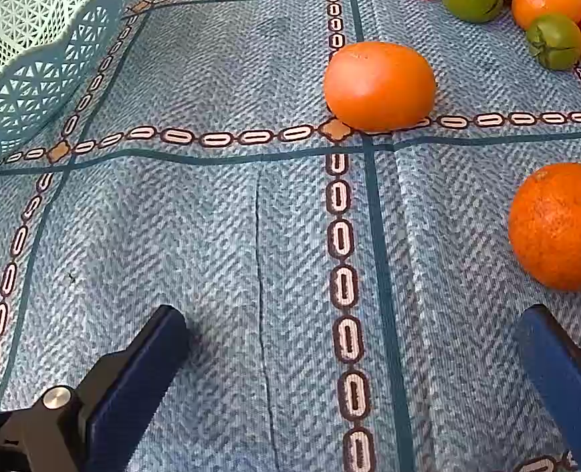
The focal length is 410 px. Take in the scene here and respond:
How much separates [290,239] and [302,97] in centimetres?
6.8

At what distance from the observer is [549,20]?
0.485 ft

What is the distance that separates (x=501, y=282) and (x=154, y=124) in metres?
0.144

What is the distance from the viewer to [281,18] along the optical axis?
0.671ft

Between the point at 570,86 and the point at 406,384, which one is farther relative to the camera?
the point at 570,86

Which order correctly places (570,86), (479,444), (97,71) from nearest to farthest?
(479,444) → (570,86) → (97,71)

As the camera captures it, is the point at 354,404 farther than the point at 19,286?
No

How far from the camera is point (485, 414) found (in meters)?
0.096

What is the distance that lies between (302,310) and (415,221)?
4.6 centimetres

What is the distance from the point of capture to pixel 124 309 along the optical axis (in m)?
0.124

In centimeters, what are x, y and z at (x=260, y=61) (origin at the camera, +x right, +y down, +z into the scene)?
(-1.6, -8.3, 18.5)

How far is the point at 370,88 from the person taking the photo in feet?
0.432

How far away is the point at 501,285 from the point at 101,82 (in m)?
0.206

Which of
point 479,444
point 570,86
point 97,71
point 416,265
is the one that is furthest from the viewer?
point 97,71

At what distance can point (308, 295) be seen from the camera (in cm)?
12.2

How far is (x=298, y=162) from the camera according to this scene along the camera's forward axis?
0.486ft

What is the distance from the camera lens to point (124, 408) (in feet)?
0.263

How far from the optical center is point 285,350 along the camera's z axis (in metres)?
0.115

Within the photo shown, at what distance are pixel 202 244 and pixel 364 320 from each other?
2.28 inches

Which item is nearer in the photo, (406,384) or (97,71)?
(406,384)

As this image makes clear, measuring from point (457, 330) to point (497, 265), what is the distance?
2.7 centimetres

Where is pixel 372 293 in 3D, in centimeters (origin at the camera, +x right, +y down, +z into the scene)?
(2.4, 1.7, 11.9)

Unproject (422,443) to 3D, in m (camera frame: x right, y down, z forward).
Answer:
(0.032, 0.056, 0.095)
